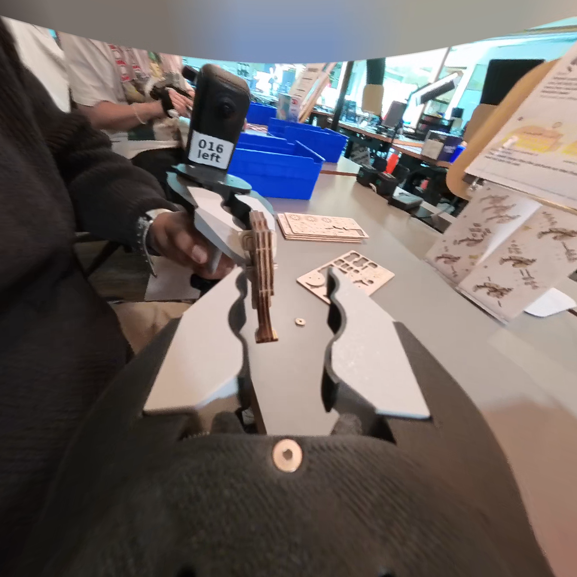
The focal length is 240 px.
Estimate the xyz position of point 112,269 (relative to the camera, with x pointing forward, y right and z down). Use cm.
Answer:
(129.0, -93.9, -10.3)

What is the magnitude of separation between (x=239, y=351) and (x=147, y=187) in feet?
1.03

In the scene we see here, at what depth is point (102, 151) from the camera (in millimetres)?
297

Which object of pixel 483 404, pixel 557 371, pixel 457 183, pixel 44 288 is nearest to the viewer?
pixel 44 288

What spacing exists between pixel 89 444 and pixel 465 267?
515 millimetres

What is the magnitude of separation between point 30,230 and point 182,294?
756 mm

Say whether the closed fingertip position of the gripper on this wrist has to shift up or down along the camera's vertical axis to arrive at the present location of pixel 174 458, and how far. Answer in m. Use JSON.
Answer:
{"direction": "down", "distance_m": 0.049}

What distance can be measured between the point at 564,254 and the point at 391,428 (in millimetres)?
453

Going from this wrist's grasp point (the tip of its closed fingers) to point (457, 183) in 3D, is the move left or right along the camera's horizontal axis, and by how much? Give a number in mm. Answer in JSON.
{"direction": "right", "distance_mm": 324}

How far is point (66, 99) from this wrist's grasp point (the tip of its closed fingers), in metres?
1.40

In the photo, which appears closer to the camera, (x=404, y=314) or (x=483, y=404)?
(x=483, y=404)

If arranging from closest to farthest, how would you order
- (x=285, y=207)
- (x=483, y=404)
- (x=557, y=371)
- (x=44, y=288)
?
(x=44, y=288), (x=483, y=404), (x=557, y=371), (x=285, y=207)

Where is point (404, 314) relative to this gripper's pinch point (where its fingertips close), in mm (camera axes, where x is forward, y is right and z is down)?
(196, 167, 52)

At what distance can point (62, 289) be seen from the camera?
24.4 cm

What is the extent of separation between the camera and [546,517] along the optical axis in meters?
0.19

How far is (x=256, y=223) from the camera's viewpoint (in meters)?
0.15

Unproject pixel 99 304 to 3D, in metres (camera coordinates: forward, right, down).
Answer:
(0.279, -0.218, 0.019)

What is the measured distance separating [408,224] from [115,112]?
1010mm

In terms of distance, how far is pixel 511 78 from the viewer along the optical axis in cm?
143.2

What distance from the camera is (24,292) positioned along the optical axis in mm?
196

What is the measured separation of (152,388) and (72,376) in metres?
0.20

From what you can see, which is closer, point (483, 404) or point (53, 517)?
point (53, 517)

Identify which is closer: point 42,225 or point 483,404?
point 42,225

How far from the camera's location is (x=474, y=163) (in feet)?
1.45

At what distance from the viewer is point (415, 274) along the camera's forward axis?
44.3 cm

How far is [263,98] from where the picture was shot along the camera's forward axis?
3.96 metres

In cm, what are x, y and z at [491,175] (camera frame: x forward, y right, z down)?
(41.9, 35.1, -19.5)
